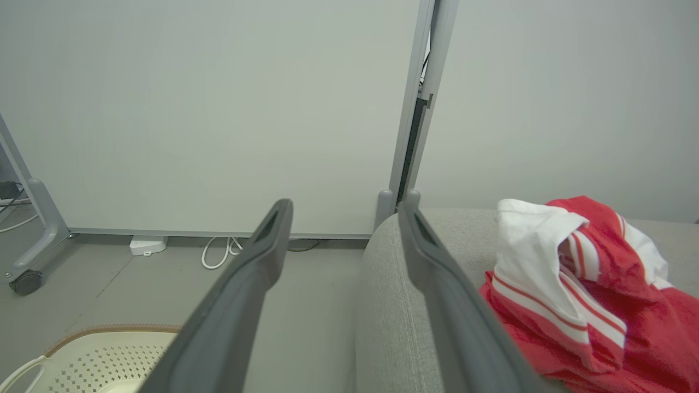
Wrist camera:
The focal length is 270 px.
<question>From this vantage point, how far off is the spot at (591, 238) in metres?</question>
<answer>approx. 0.197 meters</answer>
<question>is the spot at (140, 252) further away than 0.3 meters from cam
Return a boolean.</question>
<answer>true</answer>
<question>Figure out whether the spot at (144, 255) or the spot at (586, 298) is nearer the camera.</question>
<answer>the spot at (586, 298)</answer>
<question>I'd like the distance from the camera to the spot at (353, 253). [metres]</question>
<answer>approx. 0.862 meters</answer>
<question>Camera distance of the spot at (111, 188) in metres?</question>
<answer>approx. 0.685 meters</answer>
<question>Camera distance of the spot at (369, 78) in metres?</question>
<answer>approx. 0.584 meters</answer>
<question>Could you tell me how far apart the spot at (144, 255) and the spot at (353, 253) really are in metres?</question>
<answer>approx. 0.634 meters</answer>
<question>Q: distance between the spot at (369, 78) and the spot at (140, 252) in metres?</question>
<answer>approx. 0.820 meters</answer>
